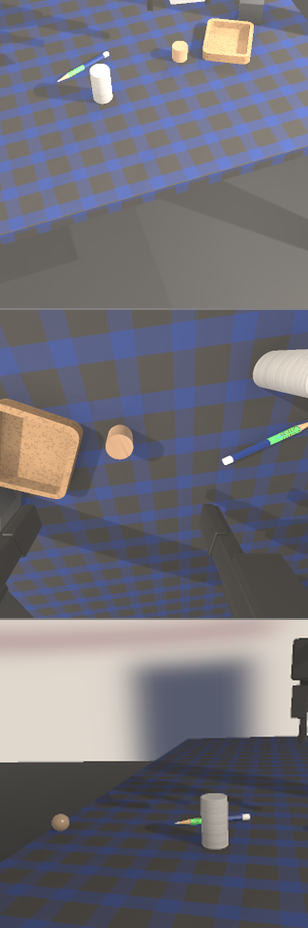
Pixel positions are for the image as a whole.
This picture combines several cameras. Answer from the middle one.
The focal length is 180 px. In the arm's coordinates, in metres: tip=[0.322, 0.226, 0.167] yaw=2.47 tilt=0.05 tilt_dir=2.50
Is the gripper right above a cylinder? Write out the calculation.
Cylinder: pixel (120, 442)
Going straight down, the gripper lands at: (123, 444)
Gap right in the picture: about -0.004 m
Gap up in the picture: about 0.003 m
Picture right, in the arm's axes = (cos(yaw), sin(yaw)) = (cos(2.47), sin(2.47)) = (-0.783, 0.622)
Picture up, in the arm's axes = (-sin(yaw), cos(yaw)) = (-0.622, -0.783)
Move = gap right * picture right + gap up * picture up = -0.004 * (-0.783, 0.622) + 0.003 * (-0.622, -0.783) = (0.001, -0.005) m
New position = tip + move = (0.322, 0.226) + (0.001, -0.005) = (0.323, 0.221) m
Distance to move = sqrt(0.001^2 + (-0.005)^2) = 0.005 m
Lined up (within 0.02 m)? 0.005 < 0.02, so yes
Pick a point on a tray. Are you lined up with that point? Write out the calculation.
Tray: pixel (29, 448)
Going straight down, the gripper lands at: (123, 444)
Gap right in the picture: about -0.110 m
Gap up in the picture: about -0.014 m
Picture right, in the arm's axes = (cos(yaw), sin(yaw)) = (cos(2.47), sin(2.47)) = (-0.783, 0.622)
Picture up, in the arm's axes = (-sin(yaw), cos(yaw)) = (-0.622, -0.783)
Move = gap right * picture right + gap up * picture up = -0.110 * (-0.783, 0.622) + (-0.014) * (-0.622, -0.783) = (0.095, -0.057) m
New position = tip + move = (0.322, 0.226) + (0.095, -0.057) = (0.417, 0.169) m
Distance to move = sqrt(0.095^2 + (-0.057)^2) = 0.111 m
Lined up (within 0.02 m)? 0.111 >= 0.02, so no
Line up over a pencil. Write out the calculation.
Pencil: pixel (267, 442)
Going straight down, the gripper lands at: (123, 444)
Gap right in the picture: about 0.172 m
Gap up in the picture: about -0.011 m
Picture right, in the arm's axes = (cos(yaw), sin(yaw)) = (cos(2.47), sin(2.47)) = (-0.783, 0.622)
Picture up, in the arm's axes = (-sin(yaw), cos(yaw)) = (-0.622, -0.783)
Move = gap right * picture right + gap up * picture up = 0.172 * (-0.783, 0.622) + (-0.011) * (-0.622, -0.783) = (-0.128, 0.116) m
New position = tip + move = (0.322, 0.226) + (-0.128, 0.116) = (0.194, 0.342) m
Distance to move = sqrt((-0.128)^2 + 0.116^2) = 0.173 m
Lined up already (within 0.02 m)? 0.173 >= 0.02, so no
